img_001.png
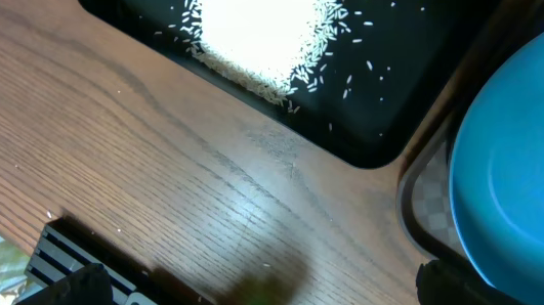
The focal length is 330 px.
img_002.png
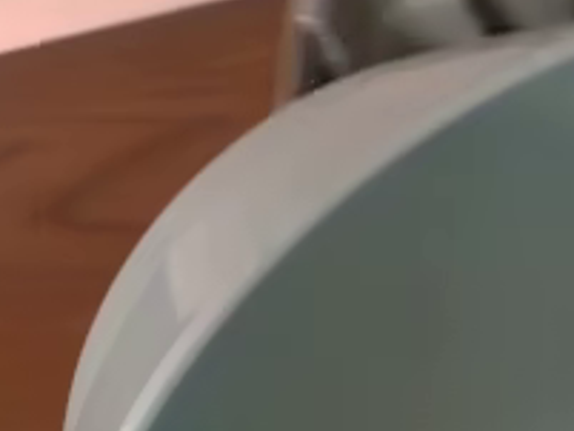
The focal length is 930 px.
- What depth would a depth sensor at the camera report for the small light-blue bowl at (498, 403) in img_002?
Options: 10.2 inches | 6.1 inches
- 6.1 inches
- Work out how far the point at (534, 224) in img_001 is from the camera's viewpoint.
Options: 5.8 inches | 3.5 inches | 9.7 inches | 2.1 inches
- 9.7 inches
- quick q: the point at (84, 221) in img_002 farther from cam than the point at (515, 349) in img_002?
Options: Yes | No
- Yes
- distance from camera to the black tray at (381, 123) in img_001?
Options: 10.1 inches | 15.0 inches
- 10.1 inches
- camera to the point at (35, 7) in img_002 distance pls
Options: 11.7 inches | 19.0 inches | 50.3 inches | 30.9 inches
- 19.0 inches
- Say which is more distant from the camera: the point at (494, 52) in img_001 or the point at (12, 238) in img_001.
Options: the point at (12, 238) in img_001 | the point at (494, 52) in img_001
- the point at (12, 238) in img_001
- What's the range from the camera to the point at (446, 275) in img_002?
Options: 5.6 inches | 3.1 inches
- 5.6 inches
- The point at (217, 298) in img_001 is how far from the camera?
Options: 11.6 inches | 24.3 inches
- 11.6 inches
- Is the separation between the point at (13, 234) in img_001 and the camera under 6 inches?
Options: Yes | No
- No
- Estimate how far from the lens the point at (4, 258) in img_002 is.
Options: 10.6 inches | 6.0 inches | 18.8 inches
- 18.8 inches
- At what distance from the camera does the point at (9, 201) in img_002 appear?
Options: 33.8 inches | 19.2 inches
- 19.2 inches
